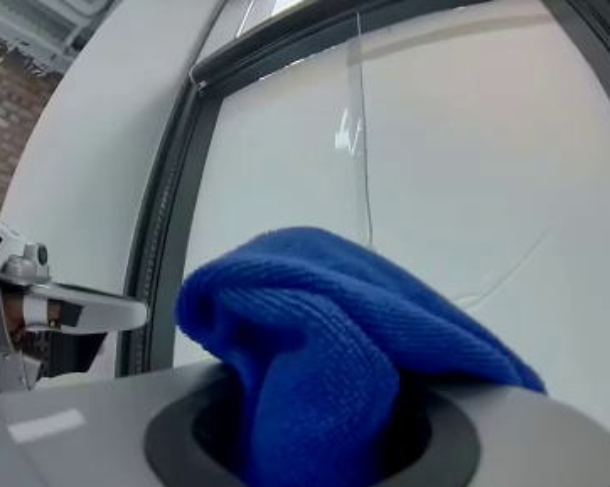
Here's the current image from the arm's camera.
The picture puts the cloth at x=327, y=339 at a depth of 7 centimeters.
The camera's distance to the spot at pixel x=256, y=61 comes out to 49 centimeters.
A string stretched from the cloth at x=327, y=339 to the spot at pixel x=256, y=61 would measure 62 centimeters.
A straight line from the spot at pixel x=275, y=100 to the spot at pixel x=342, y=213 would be 34 centimeters long.
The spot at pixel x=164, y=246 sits 51 centimeters from the camera.
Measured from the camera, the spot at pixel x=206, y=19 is 68 centimeters away.
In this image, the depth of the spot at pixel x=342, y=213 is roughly 37 centimeters.
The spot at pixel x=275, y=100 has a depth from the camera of 52 centimeters.
